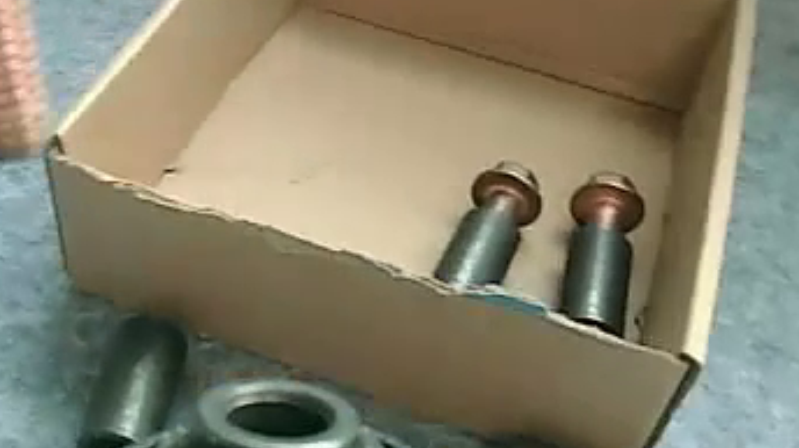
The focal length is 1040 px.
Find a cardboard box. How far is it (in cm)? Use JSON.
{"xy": [265, 165], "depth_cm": 31.6}
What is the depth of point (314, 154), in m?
0.321
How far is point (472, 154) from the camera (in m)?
0.328
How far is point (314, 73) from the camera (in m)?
0.348
